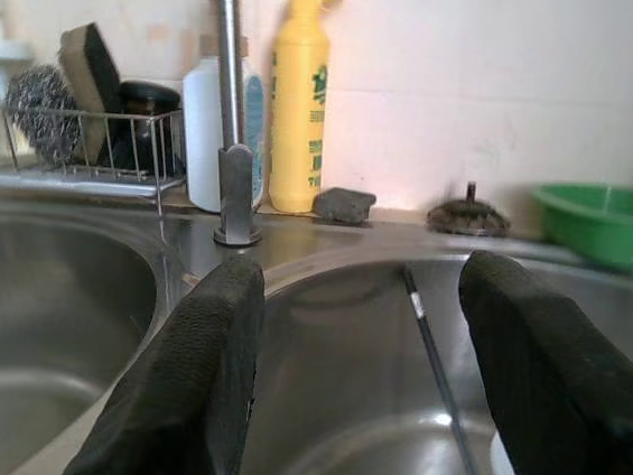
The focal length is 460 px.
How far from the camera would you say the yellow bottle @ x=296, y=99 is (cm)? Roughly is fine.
The camera is separated from the yellow bottle @ x=296, y=99 by 40 cm.
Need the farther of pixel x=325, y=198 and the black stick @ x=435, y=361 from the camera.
Of pixel x=325, y=198 and the black stick @ x=435, y=361, the more distant from the viewpoint is pixel x=325, y=198.
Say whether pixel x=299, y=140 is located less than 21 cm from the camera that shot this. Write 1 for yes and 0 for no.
0
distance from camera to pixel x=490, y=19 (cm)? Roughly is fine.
The camera sees pixel x=490, y=19 at a depth of 41 cm.
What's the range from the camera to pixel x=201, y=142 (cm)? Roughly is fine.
The scene depth at pixel x=201, y=142 is 40 cm.
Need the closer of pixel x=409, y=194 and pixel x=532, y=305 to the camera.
Of pixel x=532, y=305 and pixel x=409, y=194, the one nearer the lens is pixel x=532, y=305.
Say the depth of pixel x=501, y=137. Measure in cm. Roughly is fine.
Pixel x=501, y=137 is at a depth of 44 cm.
